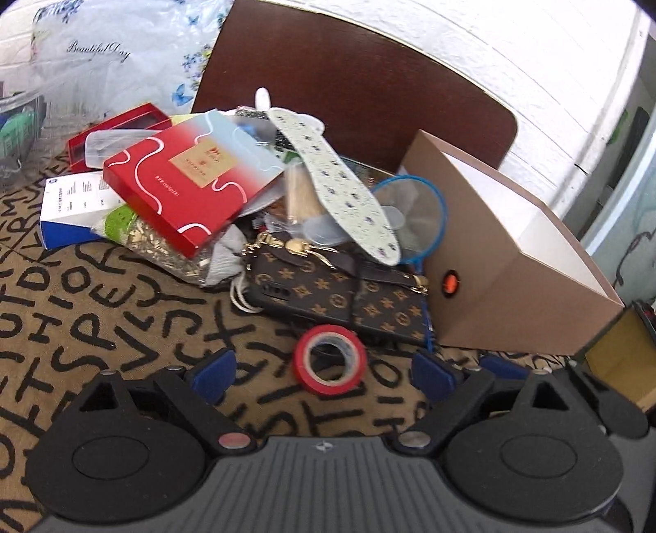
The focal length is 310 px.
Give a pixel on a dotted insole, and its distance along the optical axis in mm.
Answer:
(345,193), 273 mm

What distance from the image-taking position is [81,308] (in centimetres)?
16.0

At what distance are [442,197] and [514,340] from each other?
17.1cm

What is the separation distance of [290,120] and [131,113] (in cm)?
23.8

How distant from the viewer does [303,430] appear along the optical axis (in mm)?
166

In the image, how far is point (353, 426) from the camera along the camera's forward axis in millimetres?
180

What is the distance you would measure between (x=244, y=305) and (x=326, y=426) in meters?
0.103

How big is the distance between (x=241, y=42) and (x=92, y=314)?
40.0 cm

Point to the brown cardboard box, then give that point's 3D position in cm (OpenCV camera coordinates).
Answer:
[513, 287], at (15.0, 0.8, 20.7)

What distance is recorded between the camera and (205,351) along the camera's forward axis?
0.183m

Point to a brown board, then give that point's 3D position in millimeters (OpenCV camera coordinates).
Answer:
(349, 82), at (37, -277, 369)

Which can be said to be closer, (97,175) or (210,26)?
(97,175)

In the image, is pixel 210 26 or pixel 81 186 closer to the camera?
pixel 81 186

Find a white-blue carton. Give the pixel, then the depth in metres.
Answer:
[70, 205], 0.180 metres

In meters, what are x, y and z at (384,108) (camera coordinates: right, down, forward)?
(0.089, -0.247, 0.390)

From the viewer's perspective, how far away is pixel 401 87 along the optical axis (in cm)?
36.8

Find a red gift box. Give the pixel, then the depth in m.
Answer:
(185, 181), 0.196 m

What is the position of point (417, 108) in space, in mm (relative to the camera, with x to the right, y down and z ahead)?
(140, -250, 384)

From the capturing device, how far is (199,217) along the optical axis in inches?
7.52

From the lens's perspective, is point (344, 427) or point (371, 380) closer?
point (344, 427)

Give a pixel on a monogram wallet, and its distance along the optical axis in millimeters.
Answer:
(340, 295), 221 millimeters

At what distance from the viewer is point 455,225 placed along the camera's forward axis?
0.865 feet

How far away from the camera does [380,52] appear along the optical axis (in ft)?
1.104
